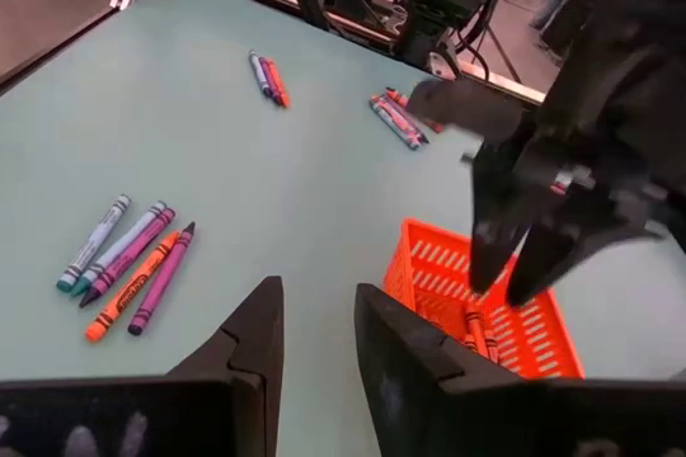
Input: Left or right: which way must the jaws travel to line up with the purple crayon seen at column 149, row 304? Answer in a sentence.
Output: To bring the tool in line with the purple crayon seen at column 149, row 304, nudge it left.
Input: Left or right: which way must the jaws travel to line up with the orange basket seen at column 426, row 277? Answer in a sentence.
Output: To bring the tool in line with the orange basket seen at column 426, row 277, nudge it right.
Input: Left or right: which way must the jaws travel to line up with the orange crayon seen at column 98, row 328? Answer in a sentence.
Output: To bring the tool in line with the orange crayon seen at column 98, row 328, nudge it left.
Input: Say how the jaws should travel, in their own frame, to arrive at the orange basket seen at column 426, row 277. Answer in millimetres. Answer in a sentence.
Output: The fingertips will meet the orange basket seen at column 426, row 277 after a gripper-frame move of 94 mm right, 86 mm down and 183 mm forward.
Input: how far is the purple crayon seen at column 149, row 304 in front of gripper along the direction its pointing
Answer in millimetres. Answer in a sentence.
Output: In the pointing direction, the distance still to close between the jaws and the purple crayon seen at column 149, row 304 is 118 mm.
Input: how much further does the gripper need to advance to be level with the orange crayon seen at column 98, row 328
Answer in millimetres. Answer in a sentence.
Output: The approach-axis offset between the TCP and the orange crayon seen at column 98, row 328 is 99 mm.
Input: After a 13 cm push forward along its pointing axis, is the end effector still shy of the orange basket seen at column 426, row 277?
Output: yes
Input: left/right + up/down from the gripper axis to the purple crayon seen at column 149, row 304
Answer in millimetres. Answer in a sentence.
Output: In the gripper's own frame, pointing the fingers straight at the purple crayon seen at column 149, row 304 calls for a shift of 93 mm left and 71 mm down.
